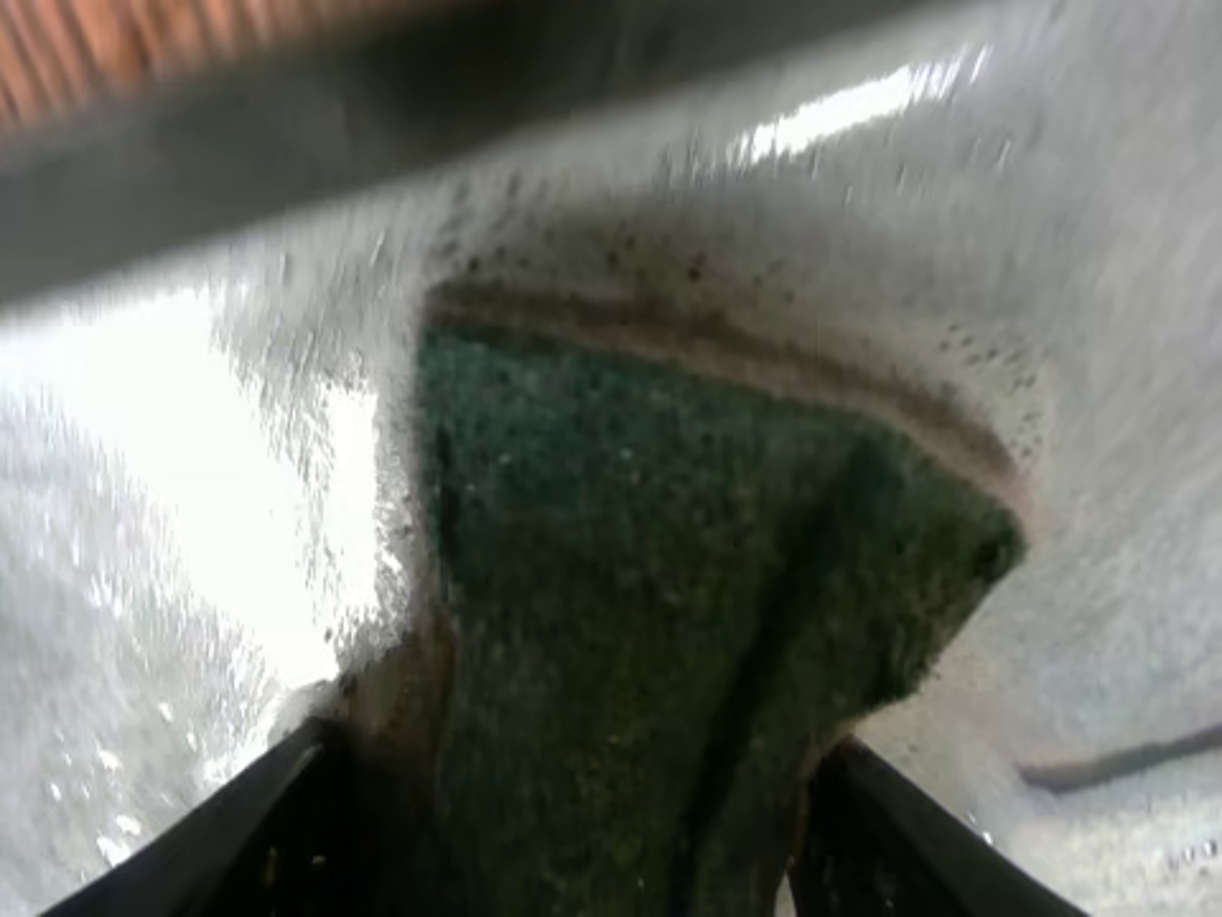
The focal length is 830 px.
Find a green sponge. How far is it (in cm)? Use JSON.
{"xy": [726, 559], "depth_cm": 7.8}
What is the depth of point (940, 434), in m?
0.079
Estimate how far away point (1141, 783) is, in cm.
9.6
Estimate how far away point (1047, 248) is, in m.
0.076
